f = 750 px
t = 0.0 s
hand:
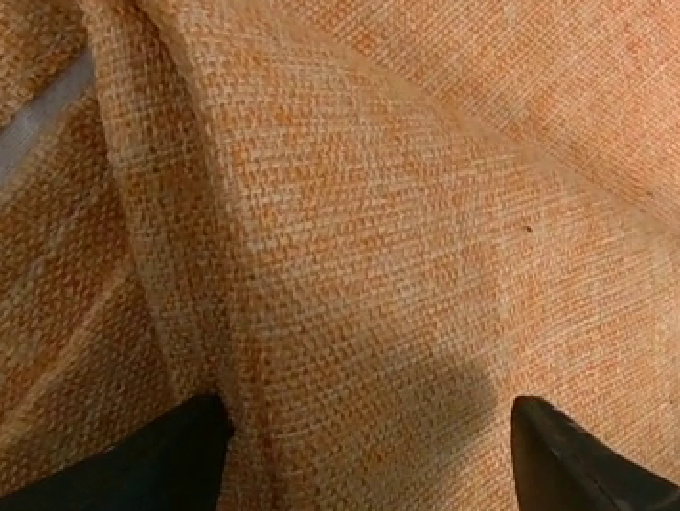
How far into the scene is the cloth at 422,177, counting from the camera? ~12.9 centimetres
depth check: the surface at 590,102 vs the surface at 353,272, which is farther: the surface at 590,102
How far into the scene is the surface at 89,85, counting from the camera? ~13.4 centimetres
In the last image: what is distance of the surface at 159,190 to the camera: ~11.2 centimetres
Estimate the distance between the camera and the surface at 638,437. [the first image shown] ~17.7 centimetres
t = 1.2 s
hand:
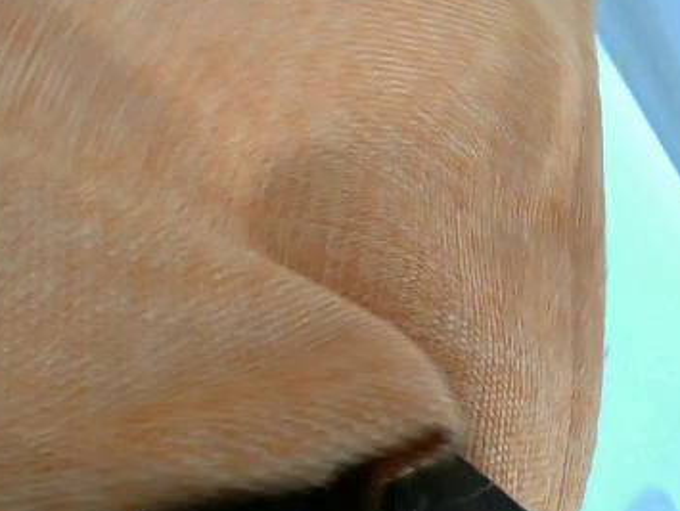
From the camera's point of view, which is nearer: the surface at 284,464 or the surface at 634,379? the surface at 284,464
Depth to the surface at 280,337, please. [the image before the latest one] ~10.5 centimetres
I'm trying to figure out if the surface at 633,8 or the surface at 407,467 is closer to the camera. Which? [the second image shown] the surface at 407,467
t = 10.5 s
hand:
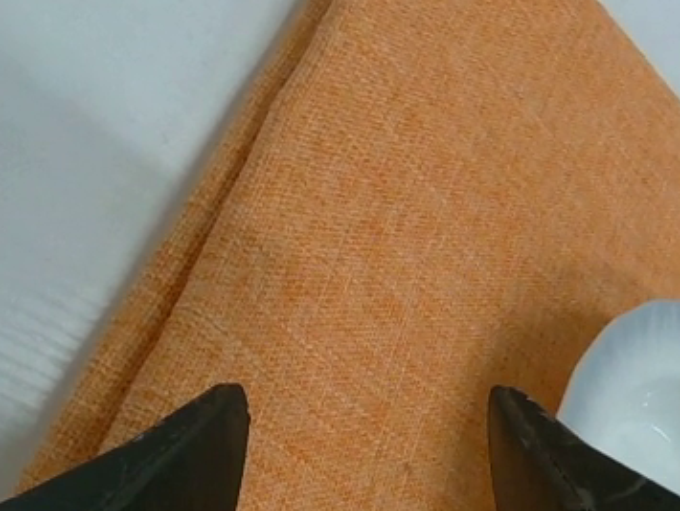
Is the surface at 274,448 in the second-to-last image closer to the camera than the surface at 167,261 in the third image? yes
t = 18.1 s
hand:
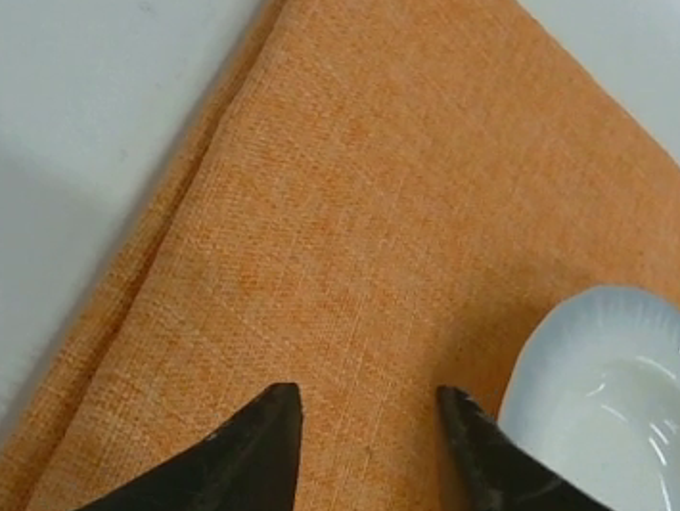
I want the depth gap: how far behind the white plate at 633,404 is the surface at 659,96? ~13.4 centimetres
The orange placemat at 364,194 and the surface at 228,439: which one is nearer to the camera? the surface at 228,439
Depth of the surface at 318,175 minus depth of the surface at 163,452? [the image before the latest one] ~11.8 centimetres
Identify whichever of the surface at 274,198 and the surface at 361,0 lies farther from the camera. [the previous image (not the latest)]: the surface at 361,0
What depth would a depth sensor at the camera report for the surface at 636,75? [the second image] ~44.8 centimetres
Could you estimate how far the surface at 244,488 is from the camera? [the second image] ~9.0 centimetres
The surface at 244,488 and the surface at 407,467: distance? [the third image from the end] ~2.2 centimetres
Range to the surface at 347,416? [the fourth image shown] ~24.3 centimetres
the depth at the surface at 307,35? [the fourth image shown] ~26.7 centimetres
